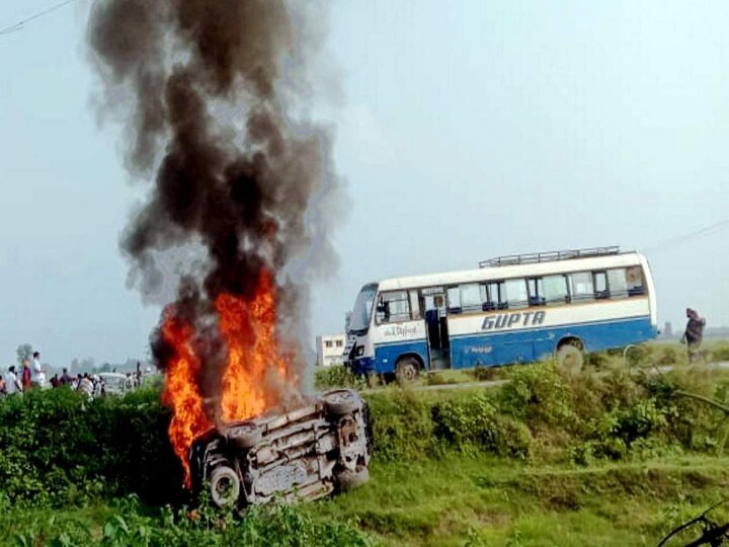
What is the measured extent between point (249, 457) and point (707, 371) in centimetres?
911

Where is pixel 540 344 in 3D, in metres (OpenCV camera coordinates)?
(4.56, 1.85, 22.88)

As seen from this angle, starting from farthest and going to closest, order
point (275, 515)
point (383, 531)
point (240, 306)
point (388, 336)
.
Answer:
point (388, 336), point (240, 306), point (383, 531), point (275, 515)

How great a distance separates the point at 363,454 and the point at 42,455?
6.74 metres

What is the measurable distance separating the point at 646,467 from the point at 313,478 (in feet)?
19.1

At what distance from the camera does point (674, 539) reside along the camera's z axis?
12539mm

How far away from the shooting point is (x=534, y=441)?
17188 mm

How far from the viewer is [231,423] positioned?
48.1ft

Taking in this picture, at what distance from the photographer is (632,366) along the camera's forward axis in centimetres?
1875

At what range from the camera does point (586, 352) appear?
22828mm

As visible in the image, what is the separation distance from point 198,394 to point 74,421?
3417 millimetres

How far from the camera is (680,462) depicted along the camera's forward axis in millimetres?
15906

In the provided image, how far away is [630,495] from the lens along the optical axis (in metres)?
15.0

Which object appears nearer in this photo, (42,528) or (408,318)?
(42,528)

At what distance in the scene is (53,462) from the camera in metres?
17.7

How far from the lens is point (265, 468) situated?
14281 millimetres

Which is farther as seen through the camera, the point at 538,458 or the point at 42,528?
the point at 538,458

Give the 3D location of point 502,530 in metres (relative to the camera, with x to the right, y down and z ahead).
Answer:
(2.22, 4.13, 14.17)

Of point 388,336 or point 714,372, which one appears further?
point 388,336

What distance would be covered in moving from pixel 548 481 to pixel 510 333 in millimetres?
7833

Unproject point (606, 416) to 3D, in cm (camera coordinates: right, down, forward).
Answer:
(477, 282, 1734)

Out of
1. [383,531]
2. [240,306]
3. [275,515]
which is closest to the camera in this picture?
[275,515]

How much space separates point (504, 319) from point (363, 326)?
146 inches
